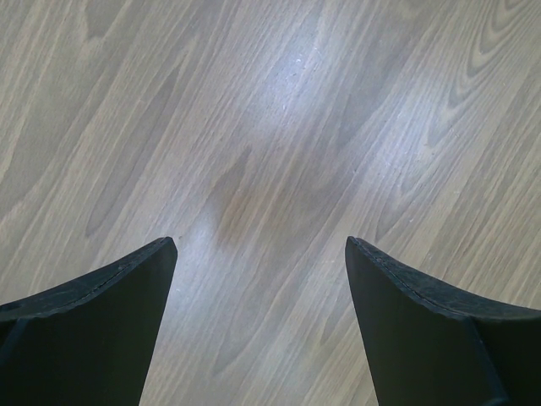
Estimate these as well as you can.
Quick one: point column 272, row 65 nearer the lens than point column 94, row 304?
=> no
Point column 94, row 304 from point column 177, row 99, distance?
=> About 8.4 inches.
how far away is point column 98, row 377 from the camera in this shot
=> I'd estimate 3.4 inches.
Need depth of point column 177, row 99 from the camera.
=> That's 10.3 inches.
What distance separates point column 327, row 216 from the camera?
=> The depth is 10.8 inches.
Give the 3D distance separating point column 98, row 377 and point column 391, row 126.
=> It comes to 10.2 inches.
